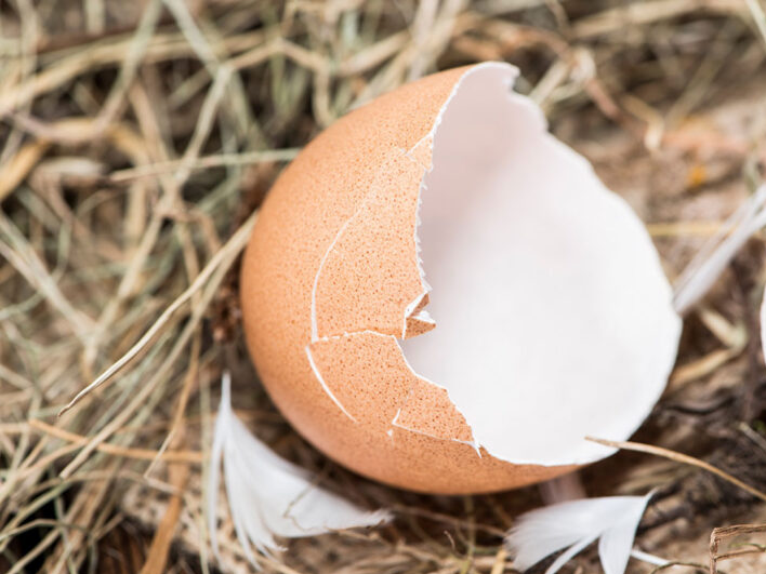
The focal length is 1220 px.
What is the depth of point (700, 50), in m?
0.165
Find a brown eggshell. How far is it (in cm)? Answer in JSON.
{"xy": [361, 304], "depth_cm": 11.7}
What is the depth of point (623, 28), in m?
0.164
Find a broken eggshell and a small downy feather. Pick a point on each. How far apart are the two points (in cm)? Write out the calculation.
Broken eggshell: at (456, 293), depth ≈ 13.8 cm
Small downy feather: at (268, 490), depth ≈ 13.2 cm
Offset in the image plane ≈ 2.9 cm
Depth offset = 13.8 − 13.2 = 0.6 cm
Distance = √(offset in the image plane² + depth offset²) = √(2.9² + 0.6²) = 3.0 cm
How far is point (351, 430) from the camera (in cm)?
12.1
